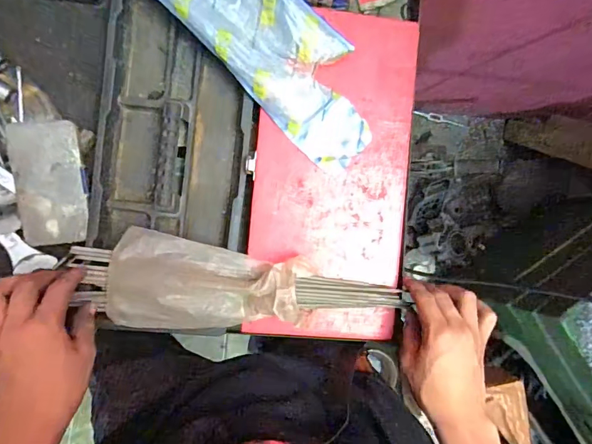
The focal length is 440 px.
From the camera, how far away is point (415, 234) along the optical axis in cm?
124.7

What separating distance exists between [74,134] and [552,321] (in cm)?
81.7

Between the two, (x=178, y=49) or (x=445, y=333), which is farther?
(x=178, y=49)

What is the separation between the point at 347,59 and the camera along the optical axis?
1.599ft

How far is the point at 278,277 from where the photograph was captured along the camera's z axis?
456 mm

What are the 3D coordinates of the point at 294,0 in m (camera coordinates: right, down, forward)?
(-0.001, -0.231, 0.462)

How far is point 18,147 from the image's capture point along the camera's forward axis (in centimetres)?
46.7

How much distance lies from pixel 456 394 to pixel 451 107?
1.066 m

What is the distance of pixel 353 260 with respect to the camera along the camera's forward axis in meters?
0.507

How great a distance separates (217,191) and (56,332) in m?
0.221

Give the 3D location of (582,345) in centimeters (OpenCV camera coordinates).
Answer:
(51.2, 22.1, 76.1)

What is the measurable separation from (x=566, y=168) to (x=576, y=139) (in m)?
0.083

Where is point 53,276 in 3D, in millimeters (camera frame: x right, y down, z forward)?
(-240, 54, 450)

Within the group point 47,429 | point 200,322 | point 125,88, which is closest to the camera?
point 47,429

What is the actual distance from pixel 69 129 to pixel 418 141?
1.035 metres

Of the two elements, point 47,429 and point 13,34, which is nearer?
point 47,429

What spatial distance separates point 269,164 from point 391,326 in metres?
0.235

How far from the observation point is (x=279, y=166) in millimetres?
502

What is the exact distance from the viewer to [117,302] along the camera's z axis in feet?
1.551

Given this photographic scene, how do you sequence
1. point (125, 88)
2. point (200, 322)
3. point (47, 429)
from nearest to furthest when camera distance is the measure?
point (47, 429) < point (200, 322) < point (125, 88)

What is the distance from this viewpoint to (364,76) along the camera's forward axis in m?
0.493

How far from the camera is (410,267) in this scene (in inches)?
48.20
